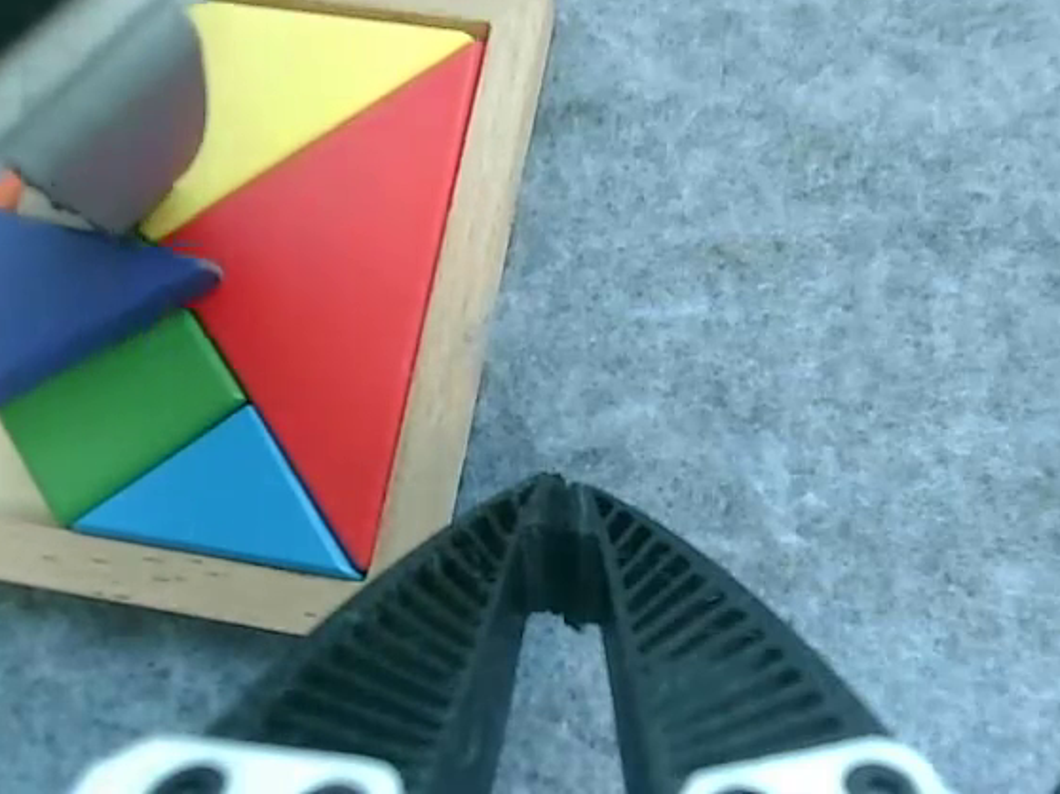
- Which half of the picture (right or left) would you mask so that the large yellow triangle @ [291, 73] disappears?
- Left
- Tap the red triangle @ [325, 244] on its side farthest from the green square @ [101, 422]. Does it scoot left or right as the camera sees it?
- Left
- If the arm must approach the large yellow triangle @ [291, 73] from the side without crossing over the green square @ [101, 422] in the image, should it come from the right or left?
- Right
- Does the red triangle @ [325, 244] appear somewhere other than left of the photo's centre?
- No
